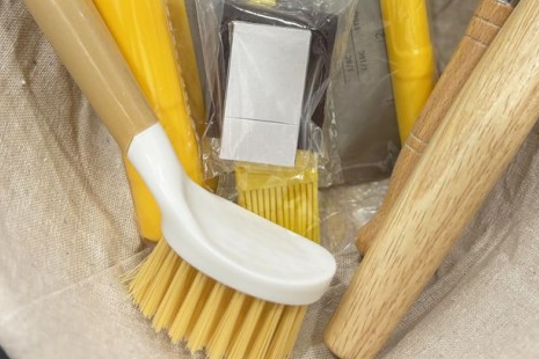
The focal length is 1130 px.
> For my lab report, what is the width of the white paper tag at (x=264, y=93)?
About 2.6cm, judging by the image.
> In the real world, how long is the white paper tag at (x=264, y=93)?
I'd put the white paper tag at (x=264, y=93) at 4.7cm.
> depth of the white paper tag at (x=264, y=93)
I'd say 38.0cm.
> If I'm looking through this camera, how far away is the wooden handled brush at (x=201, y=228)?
That's 34.8cm.
